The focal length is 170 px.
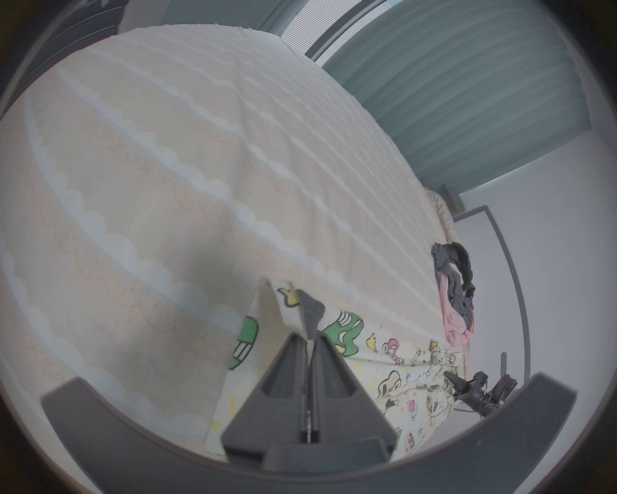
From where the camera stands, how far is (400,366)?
0.182 m

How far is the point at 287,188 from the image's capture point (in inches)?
6.72

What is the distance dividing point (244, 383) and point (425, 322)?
0.393m

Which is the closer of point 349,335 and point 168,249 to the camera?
point 168,249

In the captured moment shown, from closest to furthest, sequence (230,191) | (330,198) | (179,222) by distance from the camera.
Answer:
1. (179,222)
2. (230,191)
3. (330,198)

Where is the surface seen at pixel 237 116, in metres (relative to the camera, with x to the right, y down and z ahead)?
(-0.084, -0.155, 0.157)

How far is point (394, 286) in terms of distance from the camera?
25.5cm

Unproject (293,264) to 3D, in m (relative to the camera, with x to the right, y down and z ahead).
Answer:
(-0.013, 0.015, 0.145)

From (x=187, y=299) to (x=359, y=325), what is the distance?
6.07 inches

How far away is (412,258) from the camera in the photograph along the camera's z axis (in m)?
0.360

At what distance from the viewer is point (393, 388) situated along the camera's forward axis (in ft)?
0.544

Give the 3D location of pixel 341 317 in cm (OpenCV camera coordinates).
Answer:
(3.1, 6.7, 15.0)

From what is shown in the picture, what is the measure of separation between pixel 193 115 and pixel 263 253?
161 mm

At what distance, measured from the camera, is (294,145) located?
0.206m

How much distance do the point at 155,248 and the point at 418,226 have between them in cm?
63.2

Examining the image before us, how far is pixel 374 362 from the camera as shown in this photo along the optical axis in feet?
0.516

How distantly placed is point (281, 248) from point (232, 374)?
0.103 meters

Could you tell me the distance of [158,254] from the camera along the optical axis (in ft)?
0.269

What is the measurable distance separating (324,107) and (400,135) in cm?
114.5

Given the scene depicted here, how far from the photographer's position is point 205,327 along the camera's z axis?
0.287 feet

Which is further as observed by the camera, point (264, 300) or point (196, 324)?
point (264, 300)

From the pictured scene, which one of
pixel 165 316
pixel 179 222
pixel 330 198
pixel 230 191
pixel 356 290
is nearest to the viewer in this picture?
pixel 165 316

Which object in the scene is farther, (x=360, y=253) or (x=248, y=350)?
(x=360, y=253)
